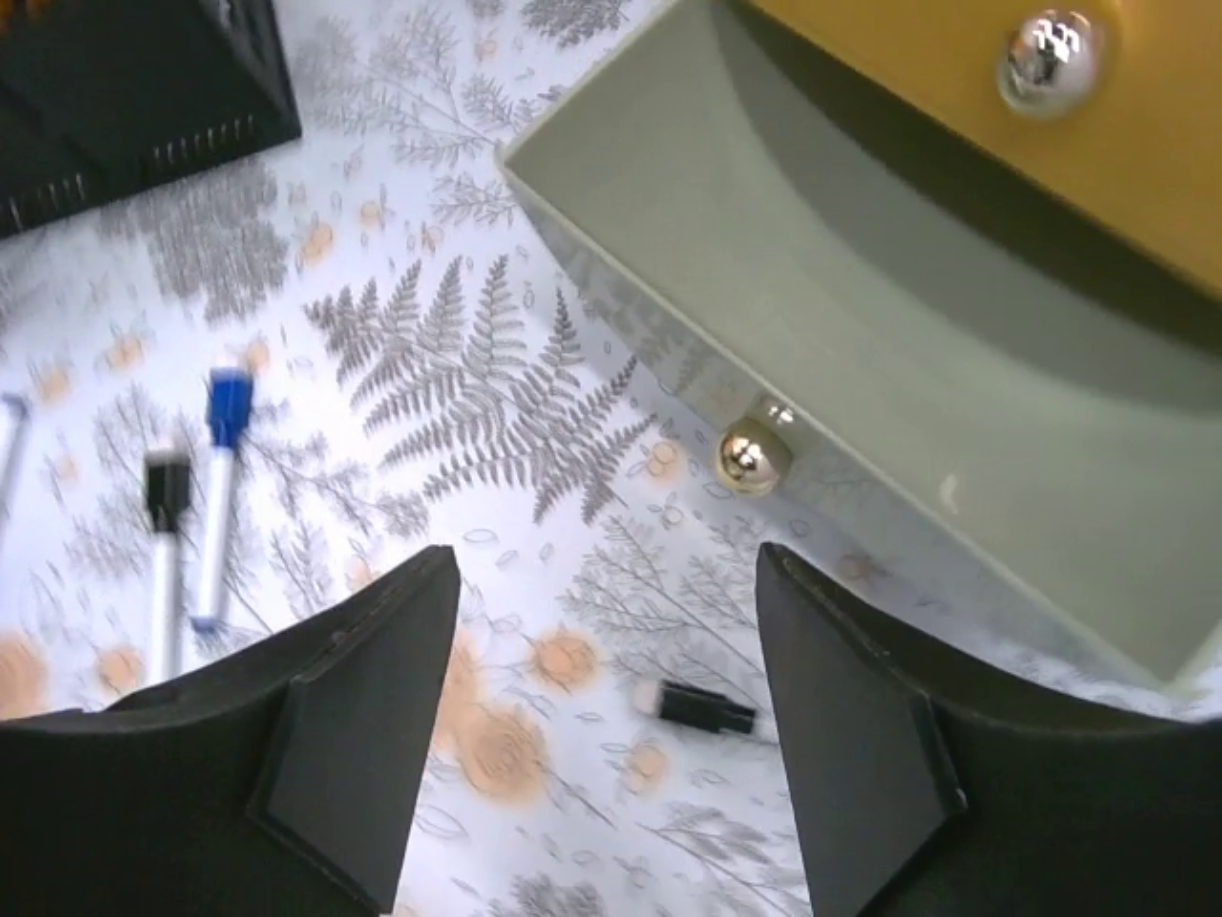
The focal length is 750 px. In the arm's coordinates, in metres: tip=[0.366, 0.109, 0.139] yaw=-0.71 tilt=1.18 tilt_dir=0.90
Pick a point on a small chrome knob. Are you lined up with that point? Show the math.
Small chrome knob: pixel (1051, 62)
Where the gripper would land if lowered straight down: (642, 626)
Error right in the image: about 0.092 m
Error up in the image: about 0.097 m
Image right, in the arm's axes = (cos(yaw), sin(yaw)) = (cos(-0.71), sin(-0.71)) = (0.758, -0.652)
Image up, in the arm's axes = (-sin(yaw), cos(yaw)) = (0.652, 0.758)
Move = error right * image right + error up * image up = 0.092 * (0.758, -0.652) + 0.097 * (0.652, 0.758) = (0.133, 0.014) m
Goal = tip + move = (0.366, 0.109) + (0.133, 0.014) = (0.499, 0.123) m
Distance to move = sqrt(0.133^2 + 0.014^2) = 0.134 m
Lined up (within 0.02 m)? 0.134 >= 0.02, so no
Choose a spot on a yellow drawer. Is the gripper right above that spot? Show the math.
Yellow drawer: pixel (1131, 157)
Where the gripper would land if lowered straight down: (642, 626)
Error right in the image: about 0.115 m
Error up in the image: about 0.088 m
Image right, in the arm's axes = (cos(yaw), sin(yaw)) = (cos(-0.71), sin(-0.71)) = (0.758, -0.652)
Image up, in the arm's axes = (-sin(yaw), cos(yaw)) = (0.652, 0.758)
Move = error right * image right + error up * image up = 0.115 * (0.758, -0.652) + 0.088 * (0.652, 0.758) = (0.145, -0.008) m
Goal = tip + move = (0.366, 0.109) + (0.145, -0.008) = (0.511, 0.101) m
Distance to move = sqrt(0.145^2 + (-0.008)^2) = 0.145 m
Lined up (within 0.02 m)? 0.145 >= 0.02, so no
